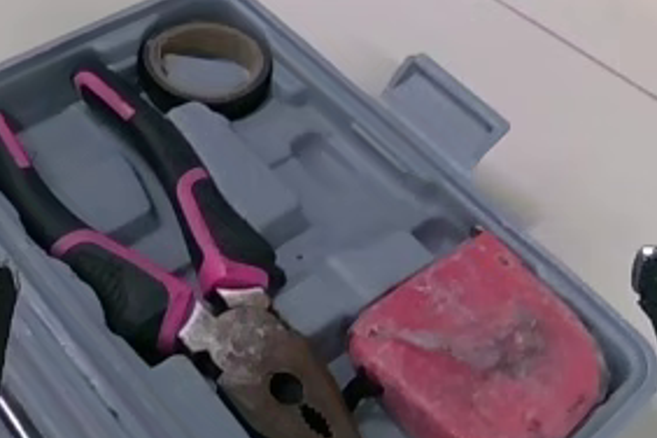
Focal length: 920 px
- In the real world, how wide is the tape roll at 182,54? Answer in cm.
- Roughly 4.5 centimeters
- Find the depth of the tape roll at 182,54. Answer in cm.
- Roughly 31.4 centimeters
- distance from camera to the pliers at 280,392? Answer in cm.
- Roughly 23.5 centimeters
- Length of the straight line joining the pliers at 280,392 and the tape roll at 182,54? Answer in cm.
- Roughly 13.1 centimeters
